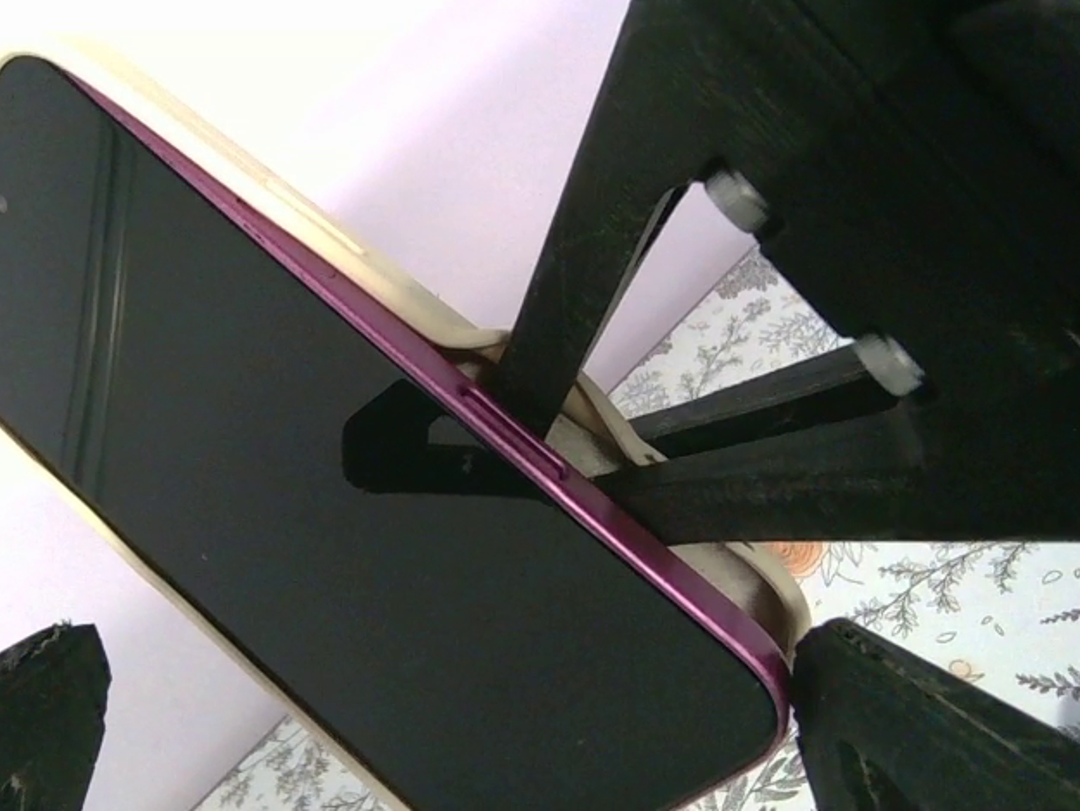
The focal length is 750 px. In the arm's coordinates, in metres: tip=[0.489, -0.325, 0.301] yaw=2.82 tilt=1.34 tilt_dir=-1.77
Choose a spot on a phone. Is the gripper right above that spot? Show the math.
Phone: at (268, 483)
Spot straight below the gripper: (511, 734)
Error right in the picture ≈ -0.022 m
Error up in the picture ≈ 0.028 m
Picture right, in the arm's axes = (cos(yaw), sin(yaw)) = (cos(2.82), sin(2.82)) = (-0.949, 0.316)
Picture up, in the arm's axes = (-sin(yaw), cos(yaw)) = (-0.316, -0.949)
Move = error right · picture right + error up · picture up = -0.022 · (-0.949, 0.316) + 0.028 · (-0.316, -0.949) = (0.012, -0.034) m
New position = tip + move = (0.489, -0.325) + (0.012, -0.034) = (0.501, -0.359) m
Length of the move = √(0.012² + (-0.034)²) = 0.036 m
Lined up (within 0.02 m)? 0.036 ≥ 0.02, so no
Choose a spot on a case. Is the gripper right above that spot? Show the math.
Case: at (733, 578)
Spot straight below the gripper: (511, 734)
Error right in the picture ≈ 0.037 m
Error up in the picture ≈ 0.010 m
Picture right, in the arm's axes = (cos(yaw), sin(yaw)) = (cos(2.82), sin(2.82)) = (-0.949, 0.316)
Picture up, in the arm's axes = (-sin(yaw), cos(yaw)) = (-0.316, -0.949)
Move = error right · picture right + error up · picture up = 0.037 · (-0.949, 0.316) + 0.010 · (-0.316, -0.949) = (-0.038, 0.002) m
New position = tip + move = (0.489, -0.325) + (-0.038, 0.002) = (0.451, -0.323) m
Length of the move = √((-0.038)² + 0.002²) = 0.038 m
Lined up (within 0.02 m)? 0.038 ≥ 0.02, so no
